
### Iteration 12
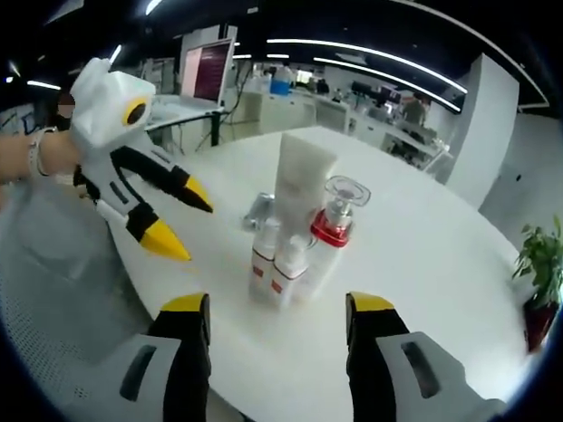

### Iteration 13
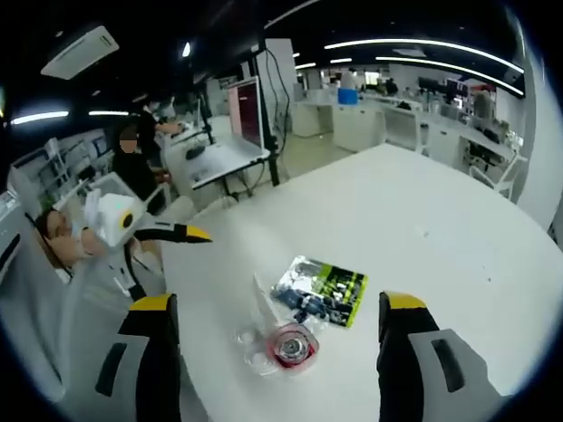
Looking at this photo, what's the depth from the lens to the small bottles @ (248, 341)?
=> Approximately 16.9 centimetres.
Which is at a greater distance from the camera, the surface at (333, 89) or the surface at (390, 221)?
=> The more distant is the surface at (333, 89).
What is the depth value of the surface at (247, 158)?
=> Close to 58.3 centimetres.
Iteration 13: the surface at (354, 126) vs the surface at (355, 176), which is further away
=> The surface at (354, 126) is farther.
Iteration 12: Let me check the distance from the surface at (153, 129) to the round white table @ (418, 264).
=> I'd say 70.4 centimetres.
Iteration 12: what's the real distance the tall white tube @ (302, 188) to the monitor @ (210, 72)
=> They're about 58.5 centimetres apart.
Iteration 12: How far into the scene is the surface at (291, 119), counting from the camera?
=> 249.7 centimetres from the camera.
